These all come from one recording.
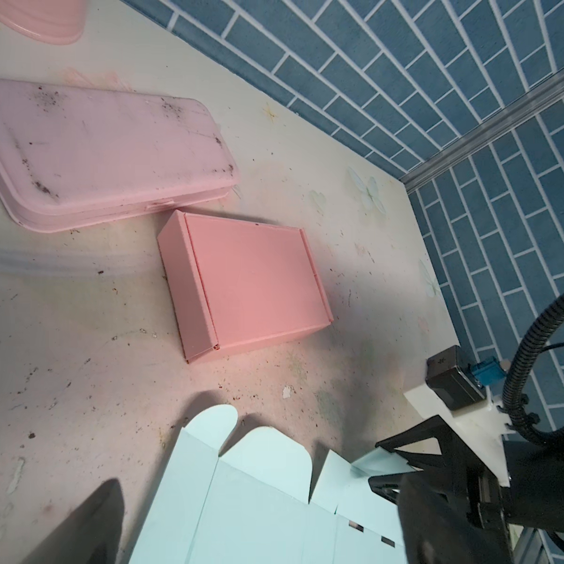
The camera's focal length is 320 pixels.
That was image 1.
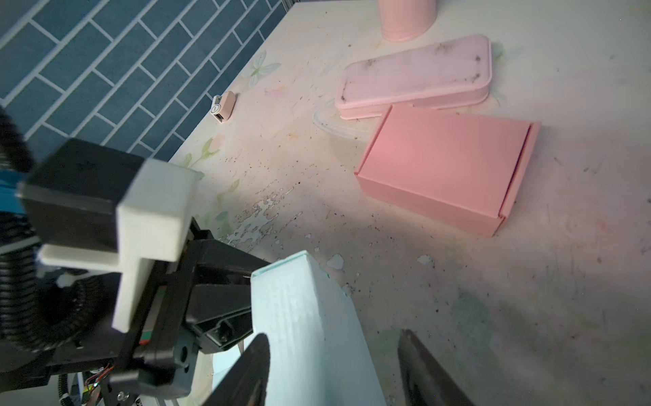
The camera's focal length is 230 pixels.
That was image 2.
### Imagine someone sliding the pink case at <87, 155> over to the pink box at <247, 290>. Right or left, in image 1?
Right

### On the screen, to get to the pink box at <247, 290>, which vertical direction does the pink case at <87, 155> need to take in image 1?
Down

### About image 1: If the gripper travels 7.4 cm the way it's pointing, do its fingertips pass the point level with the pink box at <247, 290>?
No

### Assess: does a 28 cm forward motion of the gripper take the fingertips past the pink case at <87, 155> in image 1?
Yes

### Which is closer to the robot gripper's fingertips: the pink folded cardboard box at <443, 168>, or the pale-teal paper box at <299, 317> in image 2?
The pale-teal paper box

